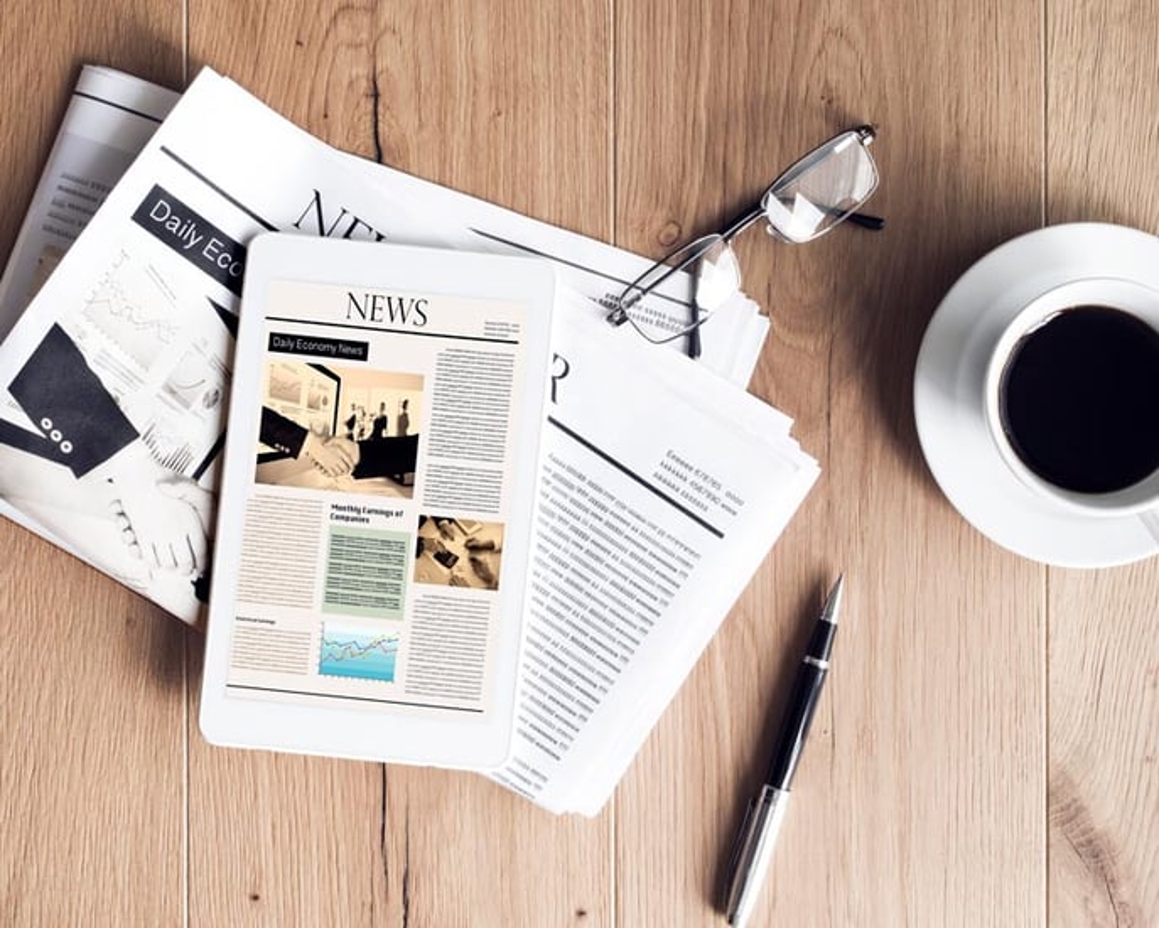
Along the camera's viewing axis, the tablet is 67.0 centimetres out.
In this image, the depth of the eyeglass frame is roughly 67.0 centimetres.
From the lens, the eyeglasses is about 66.9 centimetres away.
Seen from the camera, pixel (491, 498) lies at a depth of 66.9 centimetres.
